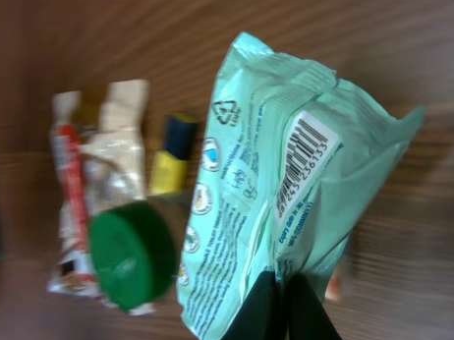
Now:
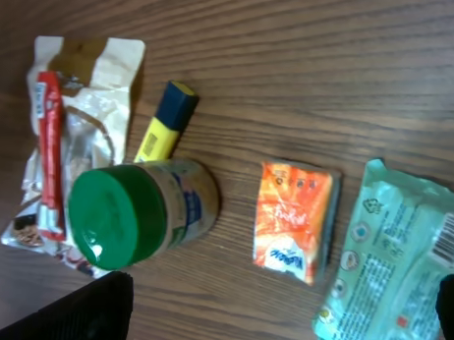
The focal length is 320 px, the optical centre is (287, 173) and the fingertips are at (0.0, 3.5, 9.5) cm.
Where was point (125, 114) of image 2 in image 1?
[138, 152]
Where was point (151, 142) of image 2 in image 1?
[163, 175]
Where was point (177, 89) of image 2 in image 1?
[177, 120]
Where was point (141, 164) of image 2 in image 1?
[149, 199]
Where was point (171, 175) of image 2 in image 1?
[178, 205]
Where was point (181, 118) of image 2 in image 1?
[185, 146]
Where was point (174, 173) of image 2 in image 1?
[182, 203]
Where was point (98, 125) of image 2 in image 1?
[113, 166]
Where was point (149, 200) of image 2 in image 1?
[157, 234]
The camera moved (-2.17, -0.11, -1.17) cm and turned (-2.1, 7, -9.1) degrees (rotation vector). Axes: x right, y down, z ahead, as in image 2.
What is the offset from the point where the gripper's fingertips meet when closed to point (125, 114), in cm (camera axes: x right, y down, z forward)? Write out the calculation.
Match in image 1: (138, 152)
Lens distortion: small
With the camera's turn undone = (138, 152) rotated by (2.1, -7, 9.1) degrees = (93, 110)
Shift in x = 93 - 125 = -32 px
Pixels from centre = 93 - 287 = -194 px
Depth = (focal length × move right - pixels from centre × move ahead) / shift = (320 × (-2.17) - (-194) × (-1.17)) / (-32) = (-694.4 - 226.98) / (-32) = -921.38 / (-32) = 28.8 cm
Right of the camera = (x - centre x) × depth / focal length = (125 - 287) × 28.8 / 320 = -14.6 cm
Down from the camera = (y - centre y) × depth / focal length = (114 - 173) × 28.8 / 320 = -5.3 cm
From the fingertips = (right, down, depth) - fingertips = (-14.6, -5.3, 28.8) - (0.0, 3.5, 9.5) = (-14.6, -8.8, 19.3) cm
If I closed now, would that point be between the fingertips? no
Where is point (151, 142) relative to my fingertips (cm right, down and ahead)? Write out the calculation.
Match in image 1: (163, 175)
Lens distortion: small
With the camera's turn undone = (163, 175) rotated by (2.1, -7, 9.1) degrees = (118, 139)
Shift in x = 118 - 151 = -33 px
Pixels from centre = 118 - 287 = -169 px
Depth = (focal length × move right - pixels from centre × move ahead) / shift = (320 × (-2.17) - (-169) × (-1.17)) / (-33) = (-694.4 - 197.73) / (-33) = -892.13 / (-33) = 27.0 cm
Right of the camera = (x - centre x) × depth / focal length = (151 - 287) × 27.0 / 320 = -11.5 cm
Down from the camera = (y - centre y) × depth / focal length = (142 - 173) × 27.0 / 320 = -2.6 cm
From the fingertips = (right, down, depth) - fingertips = (-11.5, -2.6, 27.0) - (0.0, 3.5, 9.5) = (-11.5, -6.1, 17.5) cm
If I closed now, would that point be between the fingertips? no
